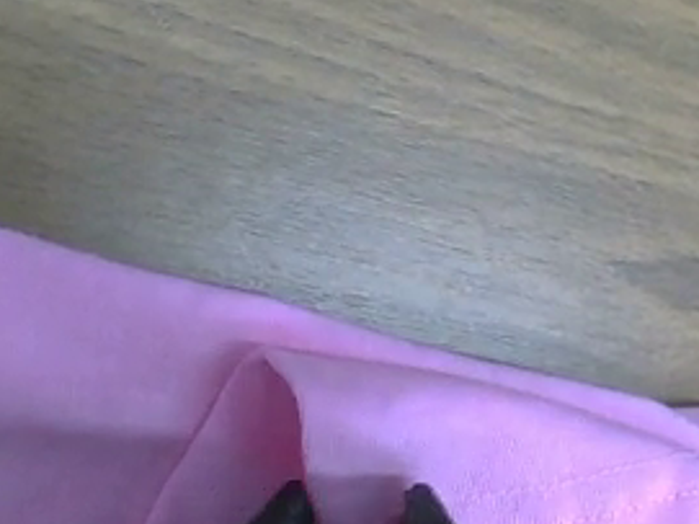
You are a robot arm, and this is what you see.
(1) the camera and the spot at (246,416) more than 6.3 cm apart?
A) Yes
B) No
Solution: A
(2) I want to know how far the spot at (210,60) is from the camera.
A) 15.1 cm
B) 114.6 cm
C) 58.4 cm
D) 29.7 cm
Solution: A
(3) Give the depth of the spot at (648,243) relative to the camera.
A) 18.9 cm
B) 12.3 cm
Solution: A
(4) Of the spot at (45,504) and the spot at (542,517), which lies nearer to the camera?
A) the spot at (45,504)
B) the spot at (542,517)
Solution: A
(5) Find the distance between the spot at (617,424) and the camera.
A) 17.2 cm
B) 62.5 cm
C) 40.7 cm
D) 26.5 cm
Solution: A
